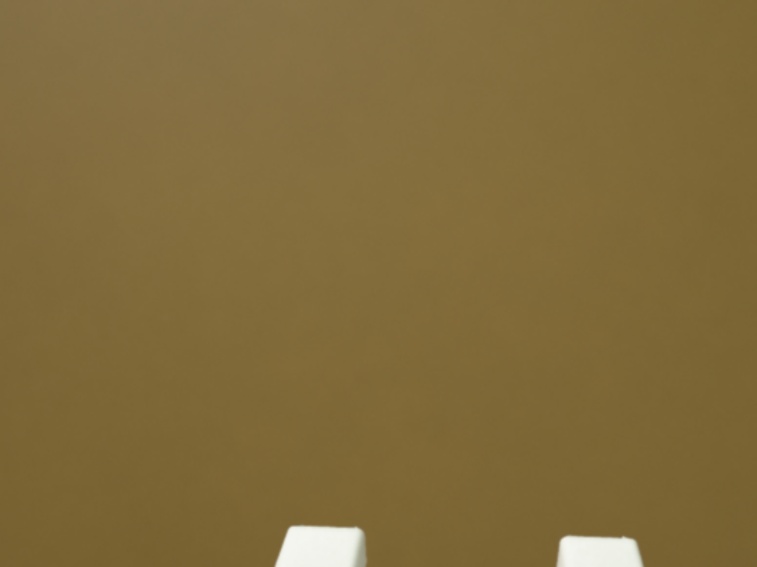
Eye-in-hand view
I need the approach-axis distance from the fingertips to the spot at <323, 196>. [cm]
14.7 cm forward.
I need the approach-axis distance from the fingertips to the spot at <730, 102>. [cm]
15.9 cm forward.
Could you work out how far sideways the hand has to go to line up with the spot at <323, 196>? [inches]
Estimate: 2.1 in to the left.
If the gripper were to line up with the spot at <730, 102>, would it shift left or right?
I'd say right.
